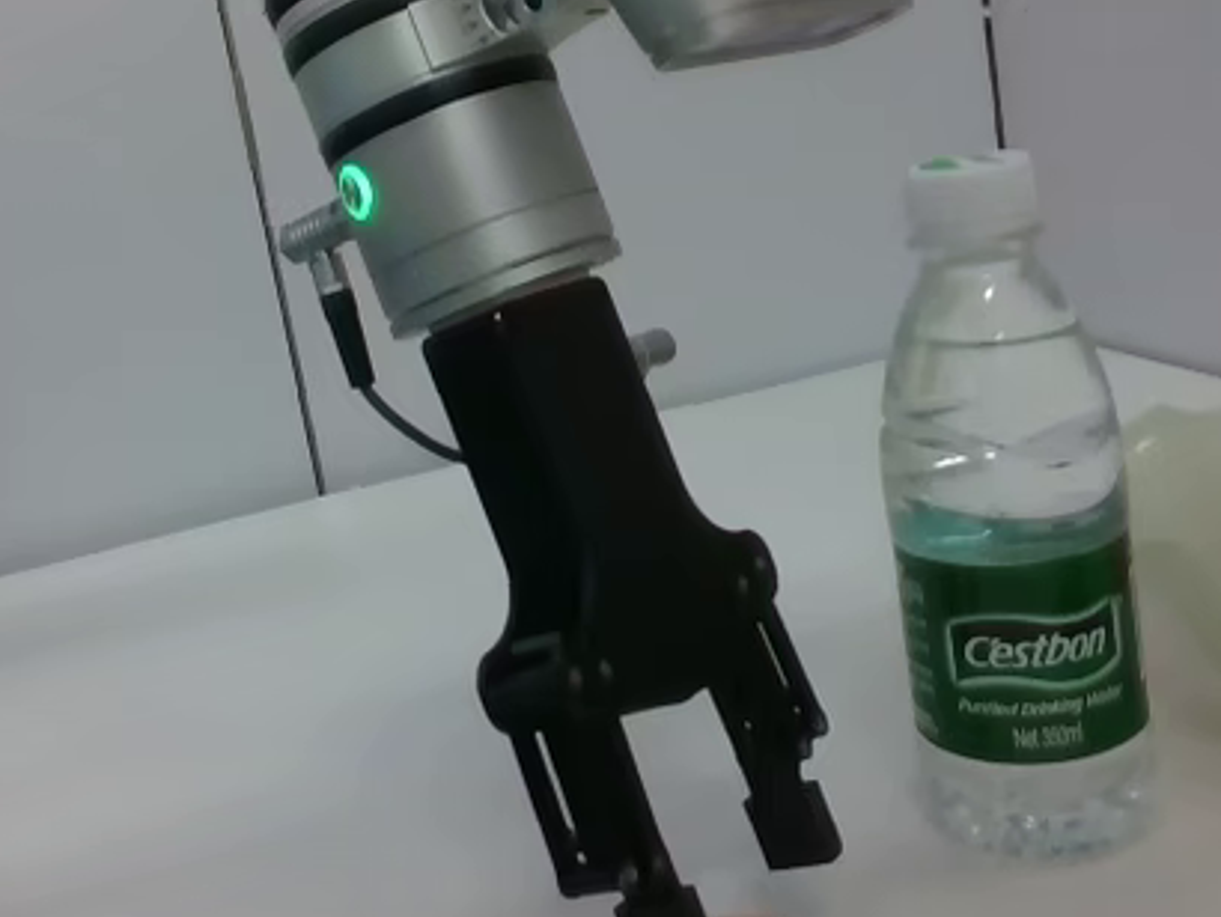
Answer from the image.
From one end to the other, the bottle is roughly 18 centimeters.
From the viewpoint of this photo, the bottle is 45 centimeters away.
